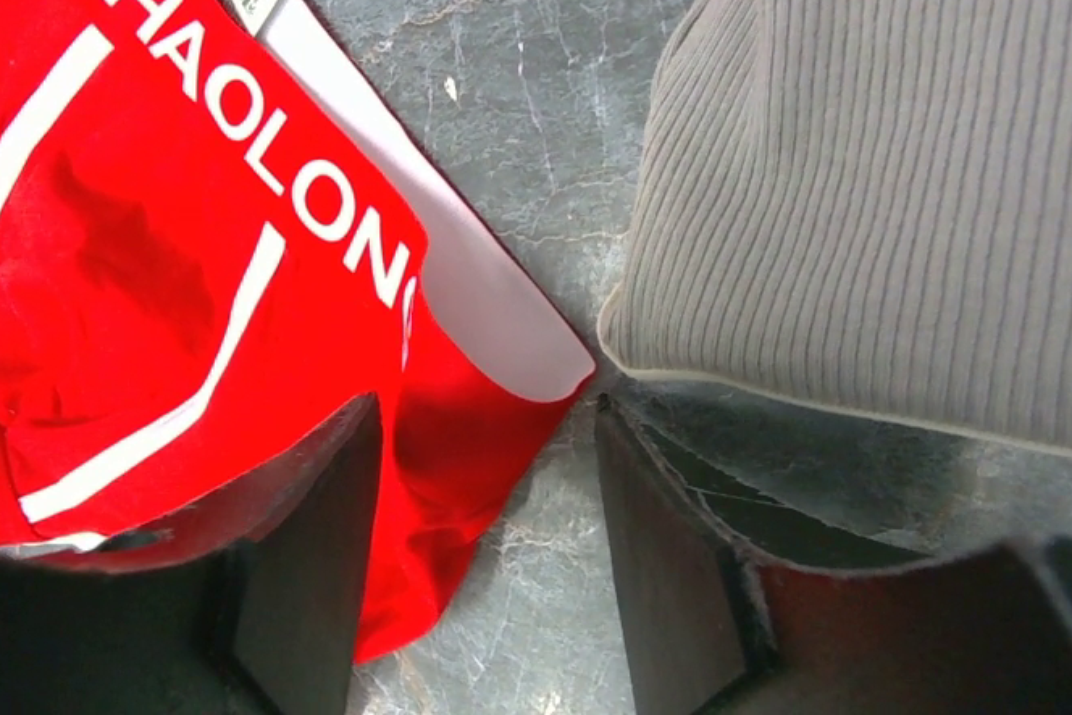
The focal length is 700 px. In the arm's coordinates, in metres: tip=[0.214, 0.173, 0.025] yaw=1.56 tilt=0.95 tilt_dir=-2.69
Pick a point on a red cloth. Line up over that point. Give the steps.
Red cloth: pixel (102, 420)
Going straight down, the gripper lands at: (488, 408)
Offset right in the image ≈ -0.151 m
Offset up in the image ≈ -0.019 m
Image right, in the arm's axes = (cos(yaw), sin(yaw)) = (cos(1.56), sin(1.56)) = (0.011, 1.000)
Image up, in the arm's axes = (-sin(yaw), cos(yaw)) = (-1.000, 0.011)
Move = offset right · image right + offset up · image up = -0.151 · (0.011, 1.000) + (-0.019) · (-1.000, 0.011) = (0.017, -0.151) m
Goal = tip + move = (0.214, 0.173) + (0.017, -0.151) = (0.231, 0.022) m
Length of the move = √(0.017² + (-0.151)²) = 0.152 m
Lined up already (within 0.02 m)? 0.152 ≥ 0.02, so no
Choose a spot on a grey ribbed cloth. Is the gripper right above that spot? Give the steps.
Grey ribbed cloth: pixel (904, 259)
Going straight down, the gripper lands at: (488, 408)
Offset right in the image ≈ 0.078 m
Offset up in the image ≈ 0.030 m
Image right, in the arm's axes = (cos(yaw), sin(yaw)) = (cos(1.56), sin(1.56)) = (0.011, 1.000)
Image up, in the arm's axes = (-sin(yaw), cos(yaw)) = (-1.000, 0.011)
Move = offset right · image right + offset up · image up = 0.078 · (0.011, 1.000) + 0.030 · (-1.000, 0.011) = (-0.029, 0.078) m
Goal = tip + move = (0.214, 0.173) + (-0.029, 0.078) = (0.185, 0.251) m
Length of the move = √((-0.029)² + 0.078²) = 0.083 m
Lined up (within 0.02 m)? 0.083 ≥ 0.02, so no
